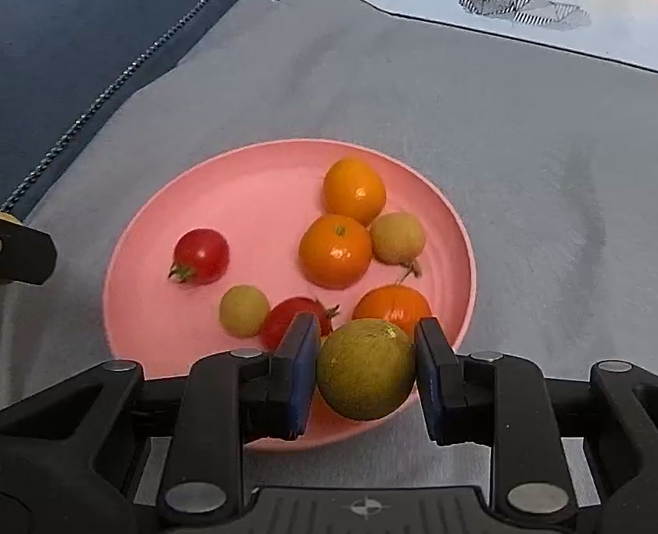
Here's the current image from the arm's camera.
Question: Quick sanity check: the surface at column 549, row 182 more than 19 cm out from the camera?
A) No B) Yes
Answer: B

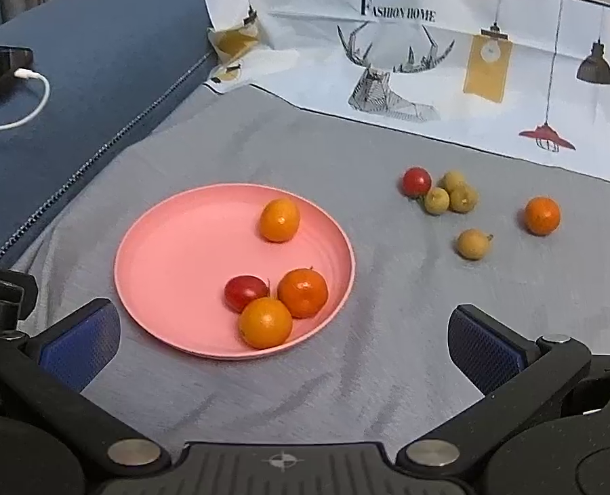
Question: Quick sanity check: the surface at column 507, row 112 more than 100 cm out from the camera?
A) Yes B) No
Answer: B

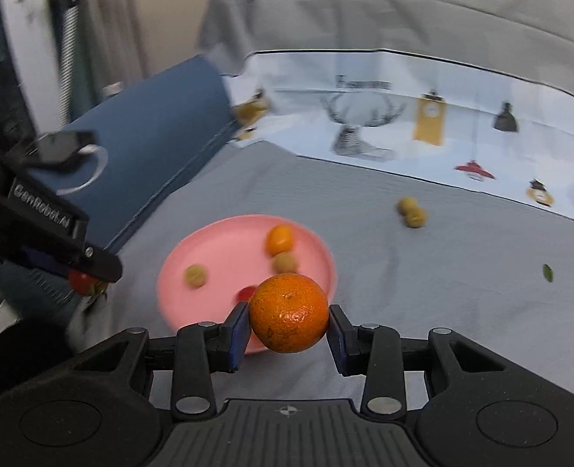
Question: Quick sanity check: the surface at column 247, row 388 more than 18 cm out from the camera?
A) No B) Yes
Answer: B

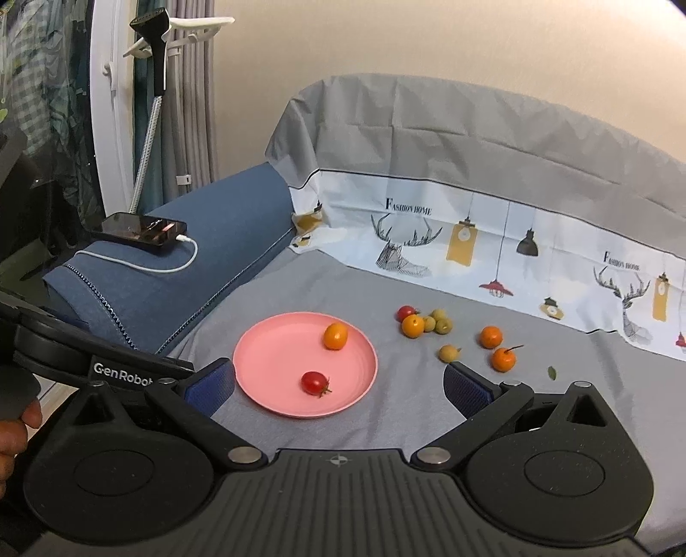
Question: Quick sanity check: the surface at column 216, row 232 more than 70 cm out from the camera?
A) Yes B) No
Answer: B

